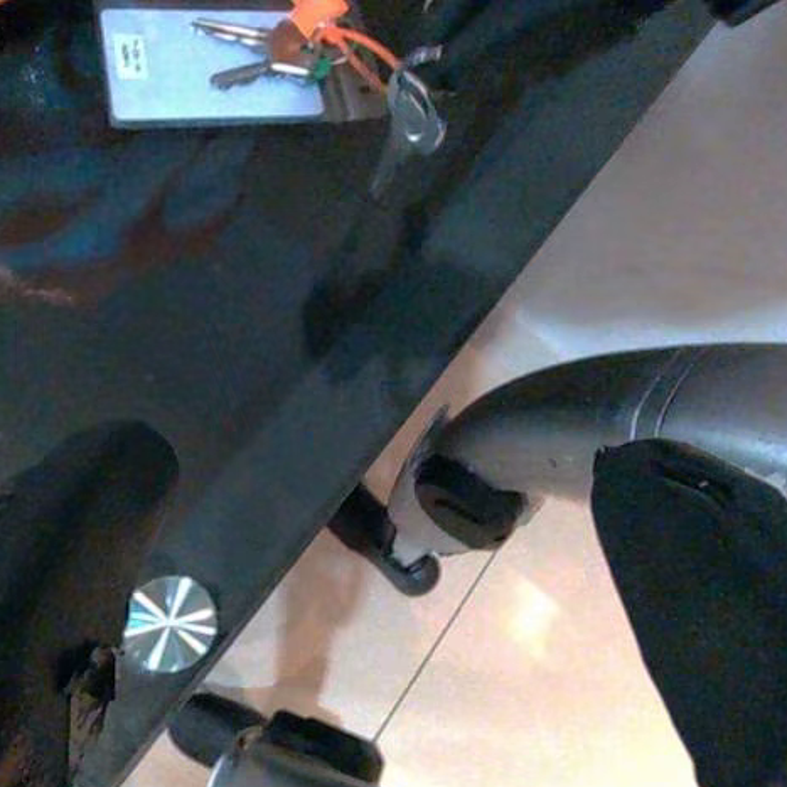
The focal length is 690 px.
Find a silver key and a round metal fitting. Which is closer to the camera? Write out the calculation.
Silver key: pixel (289, 51), depth ≈ 27.1 cm
Round metal fitting: pixel (169, 636), depth ≈ 21.9 cm
Depths: 21.9 < 27.1
Closer to the camera: round metal fitting
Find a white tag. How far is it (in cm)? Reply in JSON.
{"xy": [132, 63], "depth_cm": 25.9}
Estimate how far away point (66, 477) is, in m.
0.077
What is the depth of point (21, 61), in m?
0.255
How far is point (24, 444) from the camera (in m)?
0.229
